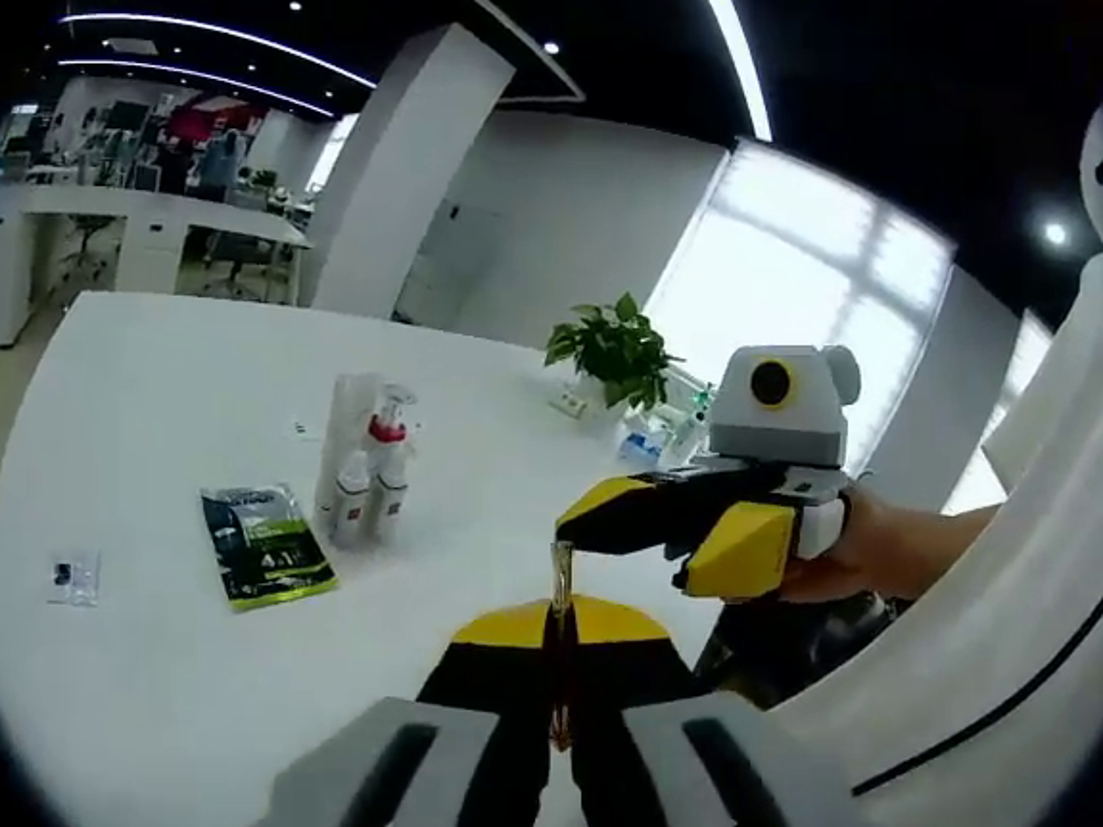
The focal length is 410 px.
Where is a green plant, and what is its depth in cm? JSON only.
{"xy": [614, 346], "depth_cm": 105.6}
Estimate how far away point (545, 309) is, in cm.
288.3
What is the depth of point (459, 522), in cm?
50.7
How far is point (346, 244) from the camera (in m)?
2.238
